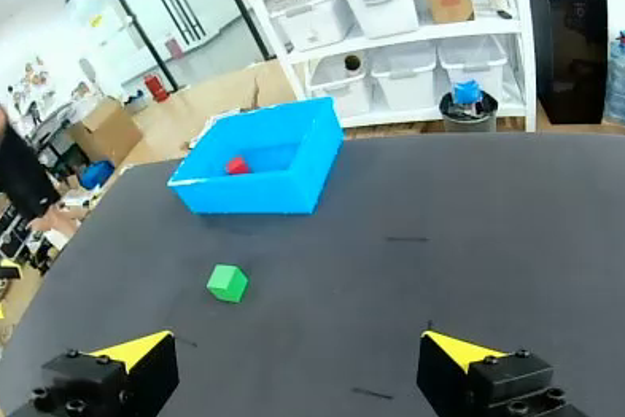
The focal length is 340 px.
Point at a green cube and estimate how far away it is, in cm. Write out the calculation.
Location: (228, 279)
Edges: (208, 278), (247, 288)
Size in pixels = sqrt((247 - 208)^2 + (288 - 278)^2) = 40 px
Real size ≈ 4.5 cm
Distance from the camera = focal length * real size / size in pixels = 340 * 4.5 / 40 = 38.2 cm
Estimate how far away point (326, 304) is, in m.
0.322
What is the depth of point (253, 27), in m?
3.131
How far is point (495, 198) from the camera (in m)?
0.327
